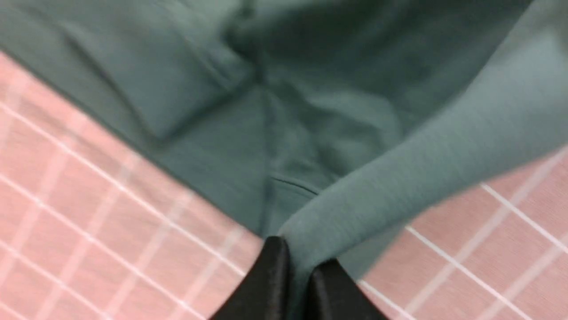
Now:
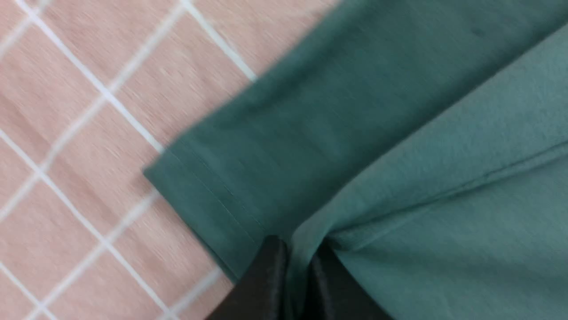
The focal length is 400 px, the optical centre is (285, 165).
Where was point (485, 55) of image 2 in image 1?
out of view
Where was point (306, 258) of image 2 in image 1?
on the gripper
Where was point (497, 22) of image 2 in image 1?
out of view
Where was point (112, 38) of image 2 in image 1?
out of view
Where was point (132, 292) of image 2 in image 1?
out of view
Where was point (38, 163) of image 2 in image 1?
out of view
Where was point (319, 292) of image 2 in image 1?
on the gripper
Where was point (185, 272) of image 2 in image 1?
out of view
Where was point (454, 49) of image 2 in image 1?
out of view
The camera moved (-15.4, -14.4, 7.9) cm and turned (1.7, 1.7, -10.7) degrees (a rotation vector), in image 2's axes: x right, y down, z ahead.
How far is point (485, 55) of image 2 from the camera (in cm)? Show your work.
Same point in image 1: out of view, so can't triangulate
Depth: about 13.0 cm
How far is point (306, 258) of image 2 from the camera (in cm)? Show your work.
Same point in image 1: it moves with the camera, so can't triangulate
Depth: about 10.3 cm
